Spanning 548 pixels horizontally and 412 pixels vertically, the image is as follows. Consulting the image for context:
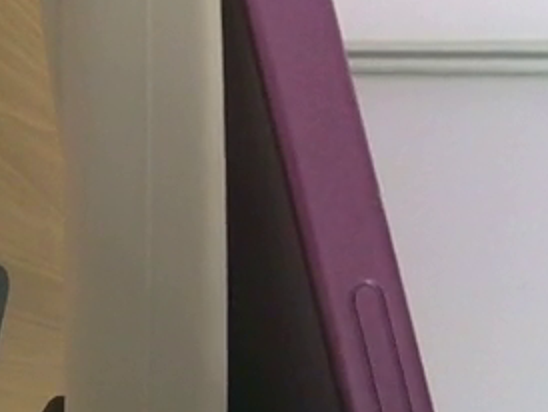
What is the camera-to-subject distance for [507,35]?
807mm

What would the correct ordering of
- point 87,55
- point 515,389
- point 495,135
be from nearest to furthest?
point 87,55 → point 515,389 → point 495,135

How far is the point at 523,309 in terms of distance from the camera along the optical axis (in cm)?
77.0

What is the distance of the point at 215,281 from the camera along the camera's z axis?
0.193 feet

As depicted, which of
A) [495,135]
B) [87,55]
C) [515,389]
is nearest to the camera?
[87,55]

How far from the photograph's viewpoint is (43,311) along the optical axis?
1.421ft

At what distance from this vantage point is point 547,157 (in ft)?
2.63

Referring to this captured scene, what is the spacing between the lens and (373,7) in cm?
77.7

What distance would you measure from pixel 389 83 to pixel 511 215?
0.592ft

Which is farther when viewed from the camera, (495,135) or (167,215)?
(495,135)

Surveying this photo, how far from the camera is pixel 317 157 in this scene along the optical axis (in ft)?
0.23

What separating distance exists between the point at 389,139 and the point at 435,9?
140mm

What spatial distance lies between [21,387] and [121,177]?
0.39 metres

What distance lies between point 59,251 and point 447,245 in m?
0.45

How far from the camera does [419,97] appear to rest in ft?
2.76

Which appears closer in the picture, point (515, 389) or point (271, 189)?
point (271, 189)

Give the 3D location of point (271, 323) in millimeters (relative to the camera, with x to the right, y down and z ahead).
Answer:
(-1, 11, 78)

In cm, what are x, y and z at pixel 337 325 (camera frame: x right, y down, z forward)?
(0.5, 1.0, 6.7)

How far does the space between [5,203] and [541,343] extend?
0.54 meters

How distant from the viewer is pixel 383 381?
6.7 centimetres

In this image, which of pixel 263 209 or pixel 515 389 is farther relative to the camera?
pixel 515 389

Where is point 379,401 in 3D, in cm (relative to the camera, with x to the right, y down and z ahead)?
(0.8, 1.6, 6.7)

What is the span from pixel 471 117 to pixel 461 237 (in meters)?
0.12
